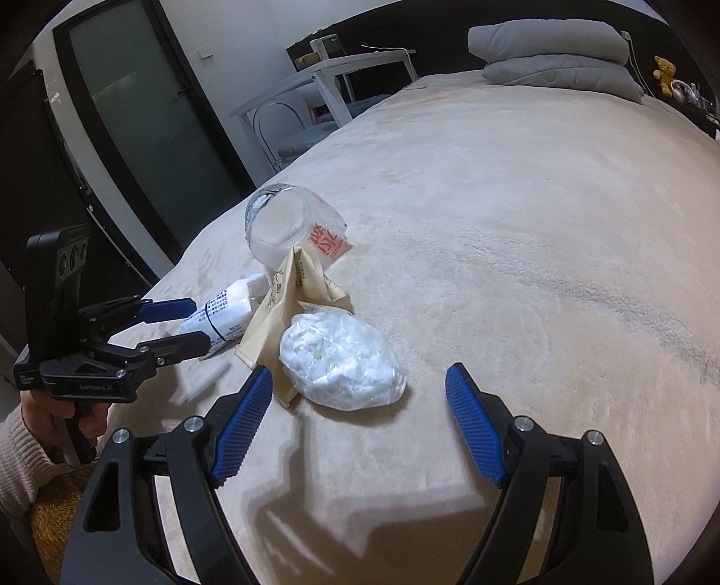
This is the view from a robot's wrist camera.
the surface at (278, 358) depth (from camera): 5.1in
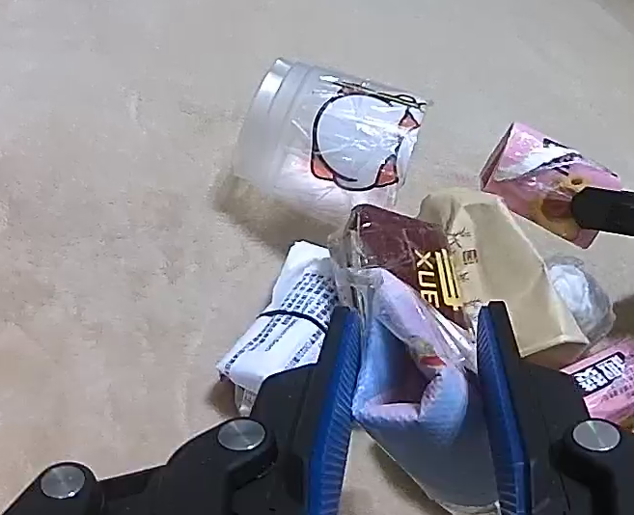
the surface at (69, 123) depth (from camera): 10.8in
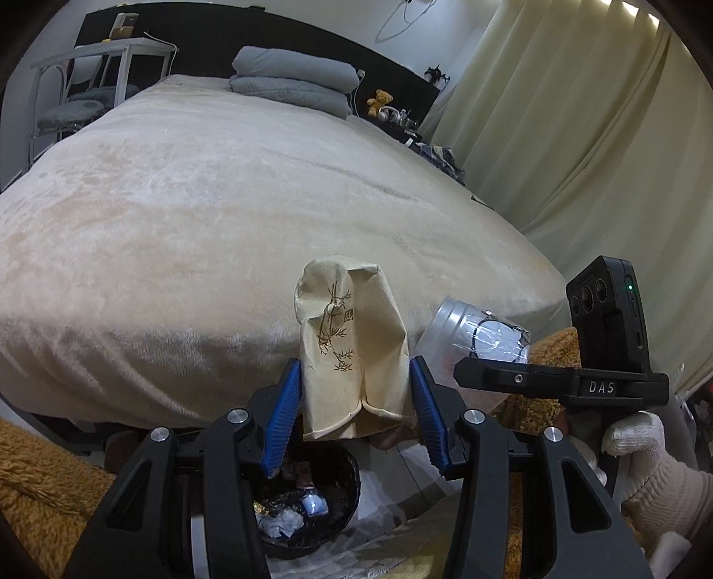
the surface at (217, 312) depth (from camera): 7.0in
